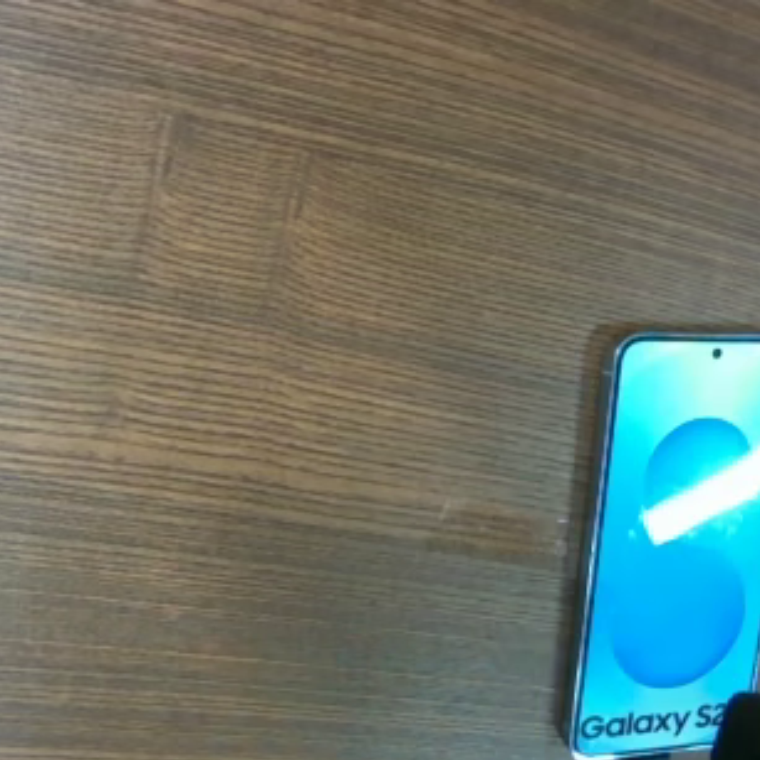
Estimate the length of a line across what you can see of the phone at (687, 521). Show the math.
Real size ≈ 14.5 cm
Endpoints: (651, 754), (716, 335)
Size in the image = √((716 − 651)² + (754 − 335)²) = 424 px
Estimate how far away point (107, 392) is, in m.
0.218
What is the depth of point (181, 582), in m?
0.235
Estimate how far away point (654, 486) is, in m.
0.256
